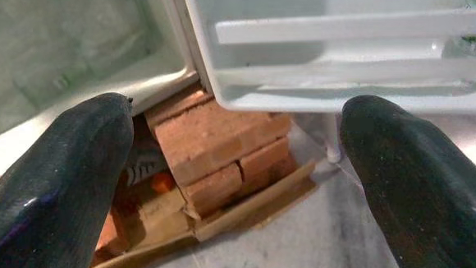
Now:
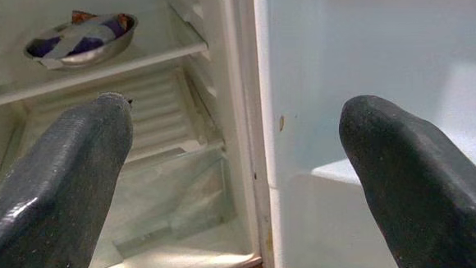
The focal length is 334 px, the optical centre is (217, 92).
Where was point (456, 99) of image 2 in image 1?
out of view
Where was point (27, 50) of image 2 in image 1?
out of view
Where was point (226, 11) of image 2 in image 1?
out of view
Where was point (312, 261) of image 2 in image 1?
[241, 14]
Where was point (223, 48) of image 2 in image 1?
out of view
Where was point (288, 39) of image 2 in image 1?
out of view
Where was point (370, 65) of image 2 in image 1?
out of view
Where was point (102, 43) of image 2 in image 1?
out of view
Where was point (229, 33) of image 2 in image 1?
out of view
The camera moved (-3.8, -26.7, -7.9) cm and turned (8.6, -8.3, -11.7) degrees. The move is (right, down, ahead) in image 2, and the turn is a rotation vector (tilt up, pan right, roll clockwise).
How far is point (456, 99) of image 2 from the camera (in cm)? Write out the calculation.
Match in image 1: out of view, so can't triangulate
Depth ~ 27.3 cm
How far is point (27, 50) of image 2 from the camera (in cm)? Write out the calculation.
Match in image 1: out of view, so can't triangulate
Depth ~ 48.0 cm
